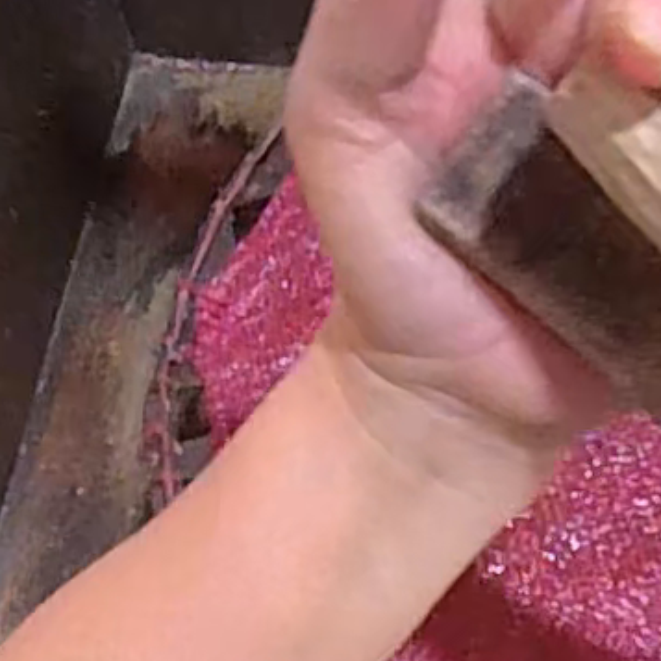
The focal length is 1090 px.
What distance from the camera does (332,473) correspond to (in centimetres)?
22.7

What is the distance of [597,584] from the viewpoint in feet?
1.210

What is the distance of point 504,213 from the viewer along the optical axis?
0.198 meters

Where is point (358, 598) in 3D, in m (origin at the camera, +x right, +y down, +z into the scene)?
(0.006, 0.059, 0.235)

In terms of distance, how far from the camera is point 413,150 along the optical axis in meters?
0.203

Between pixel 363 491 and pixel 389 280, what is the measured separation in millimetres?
46

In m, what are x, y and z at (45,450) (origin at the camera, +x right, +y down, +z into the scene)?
(-0.171, 0.072, 0.641)

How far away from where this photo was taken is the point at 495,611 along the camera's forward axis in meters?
0.366

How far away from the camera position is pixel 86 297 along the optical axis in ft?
2.200

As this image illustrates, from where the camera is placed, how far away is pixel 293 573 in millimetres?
227

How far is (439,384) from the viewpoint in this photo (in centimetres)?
21.5

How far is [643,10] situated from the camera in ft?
0.491

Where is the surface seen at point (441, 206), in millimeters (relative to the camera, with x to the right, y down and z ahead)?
(18, -20, 198)
